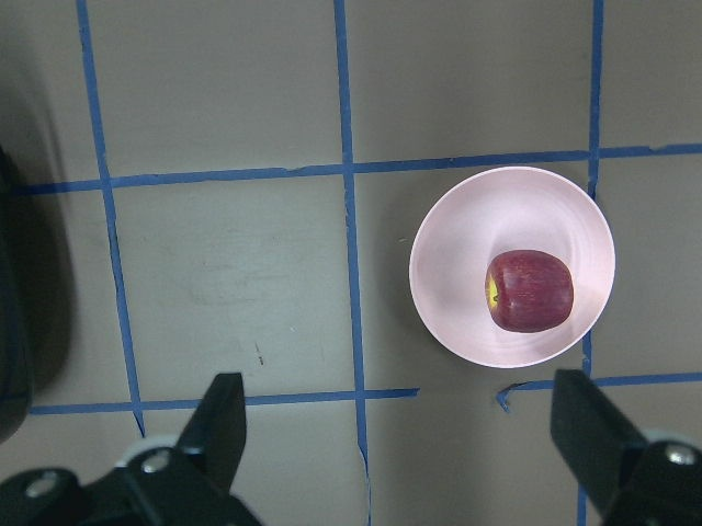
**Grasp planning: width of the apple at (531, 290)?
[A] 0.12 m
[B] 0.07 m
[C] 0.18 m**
B

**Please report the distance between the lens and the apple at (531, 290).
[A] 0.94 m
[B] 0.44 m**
B

